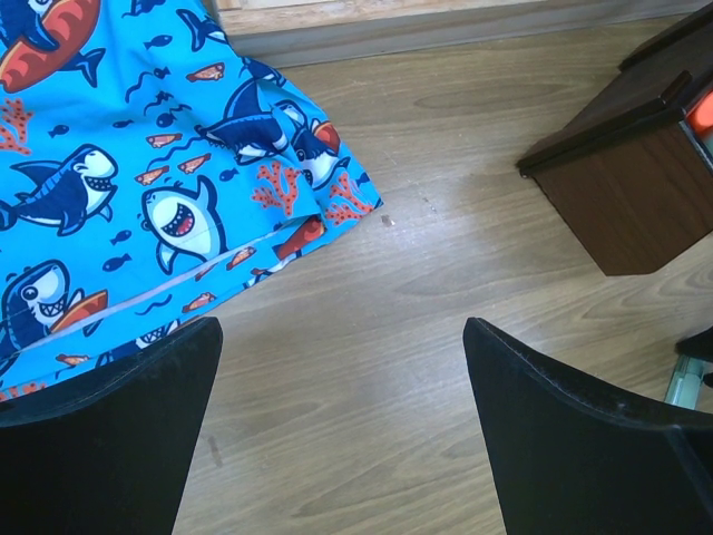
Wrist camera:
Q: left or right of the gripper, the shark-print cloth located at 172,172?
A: left
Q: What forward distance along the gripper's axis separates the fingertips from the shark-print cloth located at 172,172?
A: 17.2 cm
